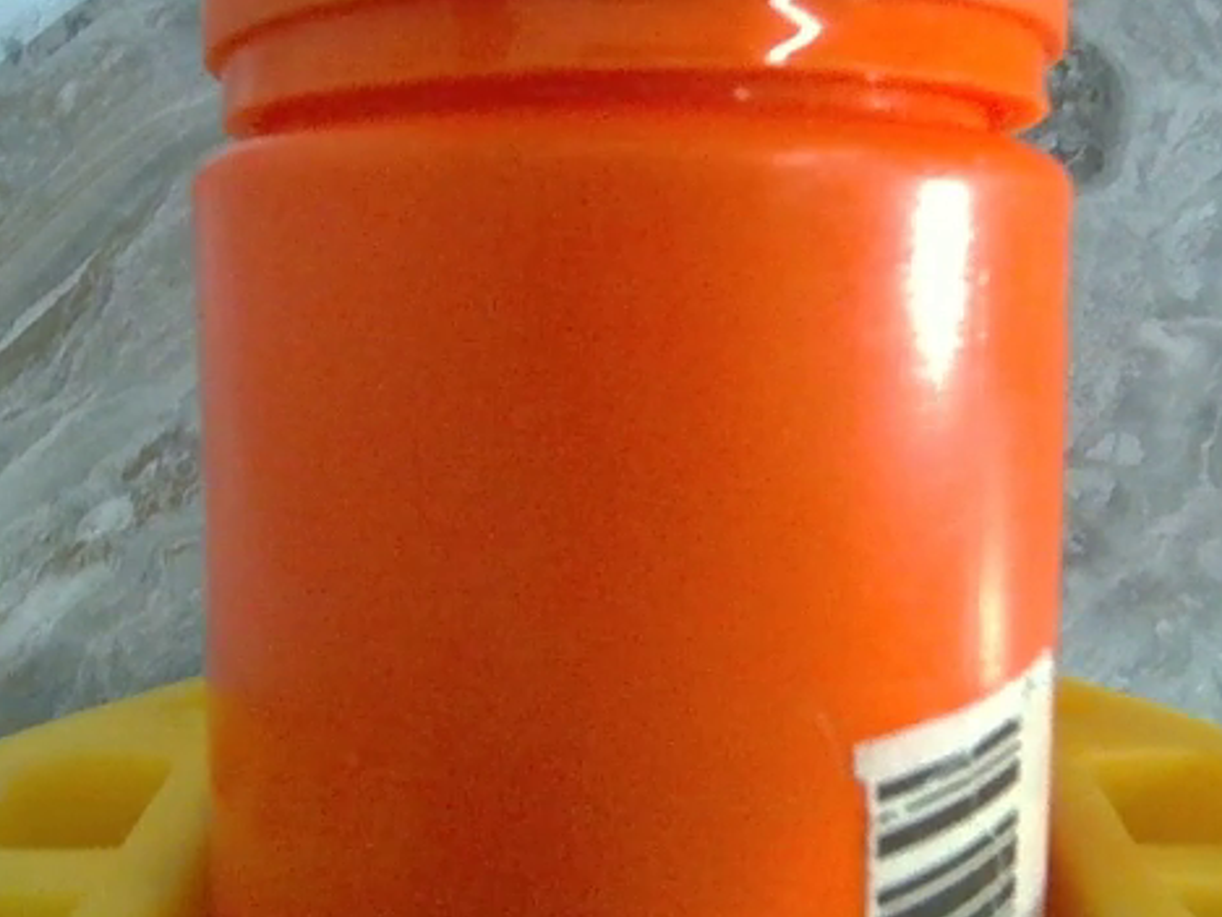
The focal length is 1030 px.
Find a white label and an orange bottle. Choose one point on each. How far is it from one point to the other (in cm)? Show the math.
White label: pixel (954, 785), depth: about 5.3 cm
Orange bottle: pixel (635, 241), depth: about 4.7 cm
Offset in the image plane: about 3.3 cm
Depth offset = 5.3 - 4.7 = 0.6 cm
Straight-line distance = sqrt(offset in the image plane^2 + depth offset^2) = sqrt(3.3^2 + 0.6^2) = 3.4 cm
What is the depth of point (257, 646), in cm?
5.6
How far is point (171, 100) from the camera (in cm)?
42.3
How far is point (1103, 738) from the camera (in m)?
0.070
